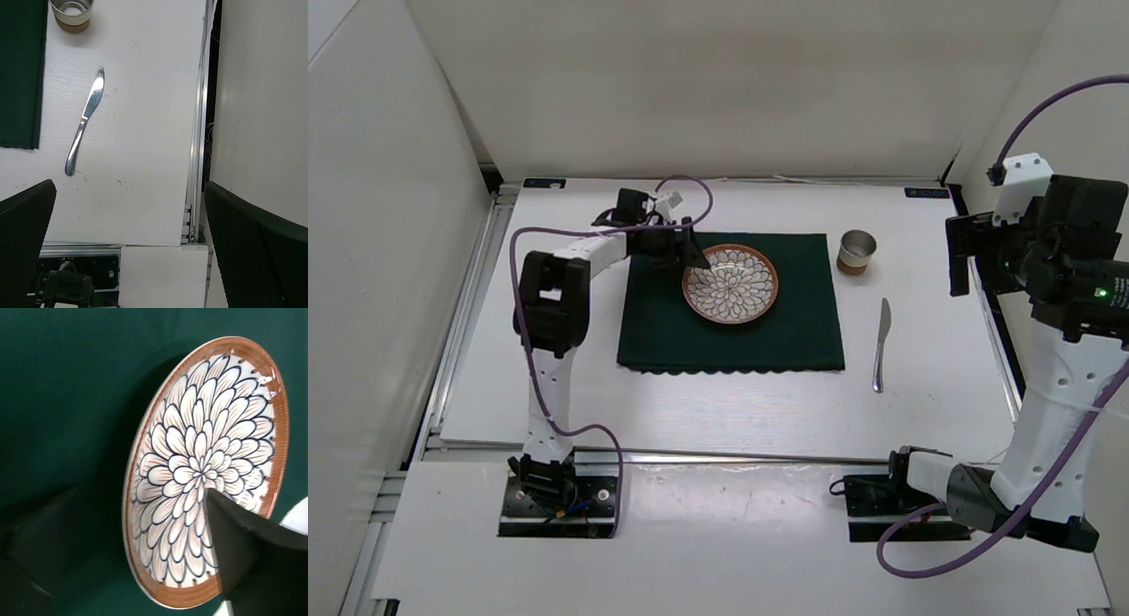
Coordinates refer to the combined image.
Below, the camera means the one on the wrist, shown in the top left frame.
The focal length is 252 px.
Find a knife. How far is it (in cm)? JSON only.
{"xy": [84, 122], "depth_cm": 49.8}
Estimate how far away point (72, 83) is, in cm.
49.1
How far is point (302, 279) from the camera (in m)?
0.061
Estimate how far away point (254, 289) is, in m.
0.085
